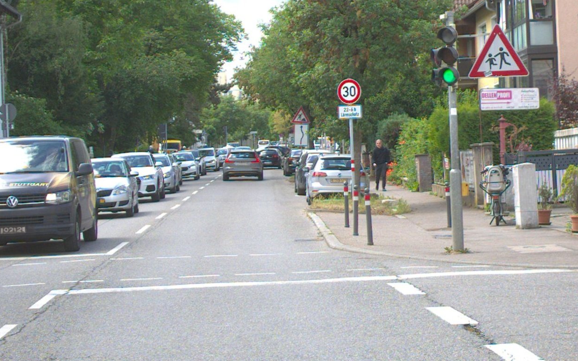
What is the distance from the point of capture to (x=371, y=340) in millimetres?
12892

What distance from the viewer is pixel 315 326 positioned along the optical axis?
14066 mm

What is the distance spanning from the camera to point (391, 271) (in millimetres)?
20416

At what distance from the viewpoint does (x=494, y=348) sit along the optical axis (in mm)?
12126

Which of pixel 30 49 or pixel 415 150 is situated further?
pixel 30 49

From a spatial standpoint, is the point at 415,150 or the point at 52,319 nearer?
the point at 52,319

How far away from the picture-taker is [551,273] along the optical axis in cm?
1952

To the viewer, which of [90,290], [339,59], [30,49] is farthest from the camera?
[30,49]

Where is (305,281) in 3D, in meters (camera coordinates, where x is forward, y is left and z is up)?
(19.17, -0.20, -1.20)

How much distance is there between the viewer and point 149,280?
19968 mm

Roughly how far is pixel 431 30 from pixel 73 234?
14.9m

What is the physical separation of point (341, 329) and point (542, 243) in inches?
470

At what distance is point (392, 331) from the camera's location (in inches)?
529

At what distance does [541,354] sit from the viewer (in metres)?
11.6

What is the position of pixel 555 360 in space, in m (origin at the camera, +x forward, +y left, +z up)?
(11.21, -1.87, -1.26)

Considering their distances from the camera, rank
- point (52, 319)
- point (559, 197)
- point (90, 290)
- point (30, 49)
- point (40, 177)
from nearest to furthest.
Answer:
point (52, 319)
point (90, 290)
point (40, 177)
point (559, 197)
point (30, 49)

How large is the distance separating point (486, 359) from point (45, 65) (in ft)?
213

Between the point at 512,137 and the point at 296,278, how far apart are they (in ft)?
68.0

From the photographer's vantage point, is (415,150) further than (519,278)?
Yes

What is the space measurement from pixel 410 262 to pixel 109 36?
192ft

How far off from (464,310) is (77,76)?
61.5 meters

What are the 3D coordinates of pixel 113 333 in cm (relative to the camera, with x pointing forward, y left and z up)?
(1398, 153, -133)

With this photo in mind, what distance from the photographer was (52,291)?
726 inches
